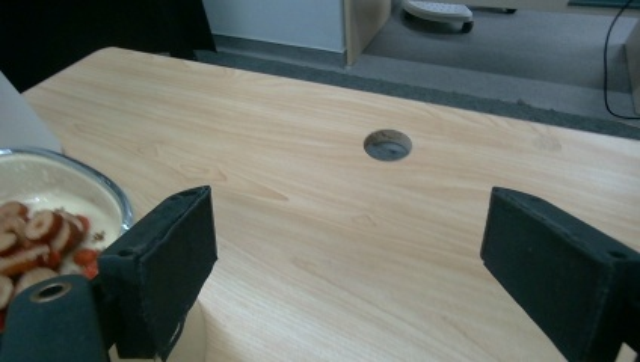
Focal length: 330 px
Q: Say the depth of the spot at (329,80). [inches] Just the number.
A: 60
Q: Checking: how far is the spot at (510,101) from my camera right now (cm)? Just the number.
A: 129
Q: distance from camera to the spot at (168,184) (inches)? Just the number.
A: 13
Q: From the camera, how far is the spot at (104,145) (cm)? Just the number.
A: 39
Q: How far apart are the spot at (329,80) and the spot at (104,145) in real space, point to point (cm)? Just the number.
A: 125
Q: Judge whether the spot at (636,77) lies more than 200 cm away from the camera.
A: No.
